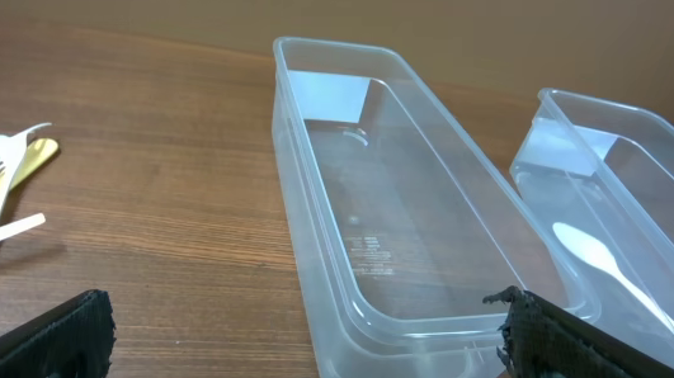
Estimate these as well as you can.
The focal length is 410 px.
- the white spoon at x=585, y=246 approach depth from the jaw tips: 24 cm
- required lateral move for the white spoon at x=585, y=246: Right
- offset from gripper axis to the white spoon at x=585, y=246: Right by 26 cm and down by 16 cm
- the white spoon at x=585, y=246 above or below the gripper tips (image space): Above
